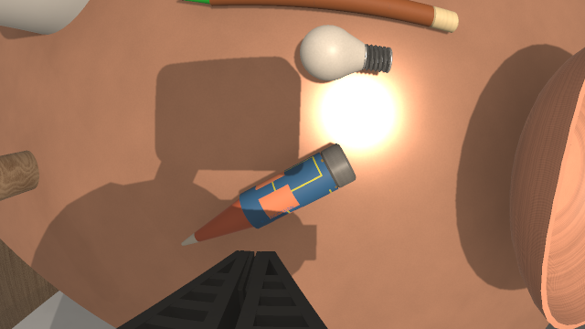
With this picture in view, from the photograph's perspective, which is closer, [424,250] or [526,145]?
[526,145]

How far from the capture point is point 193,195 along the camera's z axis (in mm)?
139

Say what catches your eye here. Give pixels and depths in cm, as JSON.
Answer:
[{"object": "cylinder", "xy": [17, 174], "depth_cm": 12.4}, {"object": "bulb", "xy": [340, 54], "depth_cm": 10.1}, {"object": "marker", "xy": [281, 195], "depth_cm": 11.7}]

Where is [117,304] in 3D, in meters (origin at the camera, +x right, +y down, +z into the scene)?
(-0.127, 0.102, 0.159)

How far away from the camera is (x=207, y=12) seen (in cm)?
12.2

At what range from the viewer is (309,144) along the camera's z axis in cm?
13.1

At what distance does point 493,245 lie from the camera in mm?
135

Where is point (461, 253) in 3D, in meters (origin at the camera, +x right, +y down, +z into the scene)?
(0.098, 0.052, 0.137)

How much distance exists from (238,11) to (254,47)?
2.1 centimetres

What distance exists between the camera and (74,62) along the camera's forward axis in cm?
13.0

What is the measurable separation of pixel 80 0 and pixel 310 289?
8.70 inches

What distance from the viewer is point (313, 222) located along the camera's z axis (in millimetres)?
138

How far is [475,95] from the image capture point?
0.399ft

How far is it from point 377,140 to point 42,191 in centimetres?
22.6

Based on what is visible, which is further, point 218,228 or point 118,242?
point 118,242

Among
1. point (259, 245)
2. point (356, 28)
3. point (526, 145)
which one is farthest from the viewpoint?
point (259, 245)

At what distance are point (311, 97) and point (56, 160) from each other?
0.170 m

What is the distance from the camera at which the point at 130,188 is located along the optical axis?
0.141 m
